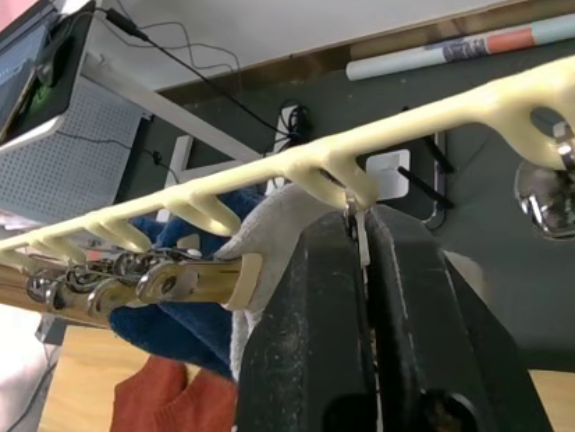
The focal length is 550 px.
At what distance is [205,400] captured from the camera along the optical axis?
0.466m

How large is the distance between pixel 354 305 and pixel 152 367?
48.7 cm

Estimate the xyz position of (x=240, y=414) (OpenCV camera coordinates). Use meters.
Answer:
(-0.005, 0.022, 0.063)

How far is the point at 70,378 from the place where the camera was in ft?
2.025

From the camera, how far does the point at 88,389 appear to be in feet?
1.930

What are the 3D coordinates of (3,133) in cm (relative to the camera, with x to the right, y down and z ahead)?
(-55.8, -16.4, 107.2)

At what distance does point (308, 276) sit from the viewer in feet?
0.241

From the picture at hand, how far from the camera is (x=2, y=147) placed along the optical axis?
1.082 m

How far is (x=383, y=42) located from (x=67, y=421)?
42.56 inches

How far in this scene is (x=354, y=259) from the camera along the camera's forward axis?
0.077 metres

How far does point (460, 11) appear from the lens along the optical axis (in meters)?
1.164

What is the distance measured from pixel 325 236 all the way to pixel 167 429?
44.8 centimetres

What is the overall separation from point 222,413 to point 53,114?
734 mm

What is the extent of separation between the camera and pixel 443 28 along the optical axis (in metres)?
1.220

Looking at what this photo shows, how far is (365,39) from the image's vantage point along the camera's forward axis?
4.341ft

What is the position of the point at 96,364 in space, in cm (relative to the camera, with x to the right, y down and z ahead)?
(-20.0, 15.4, 59.3)
